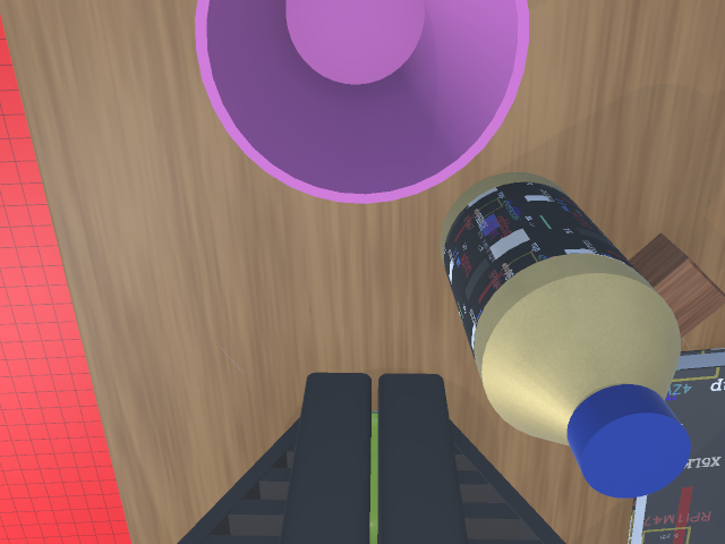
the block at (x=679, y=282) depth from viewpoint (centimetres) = 30.0
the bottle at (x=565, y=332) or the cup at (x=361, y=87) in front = bottle
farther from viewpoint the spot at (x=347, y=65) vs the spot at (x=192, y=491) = spot at (x=192, y=491)
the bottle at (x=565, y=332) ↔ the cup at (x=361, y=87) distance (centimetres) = 13.7
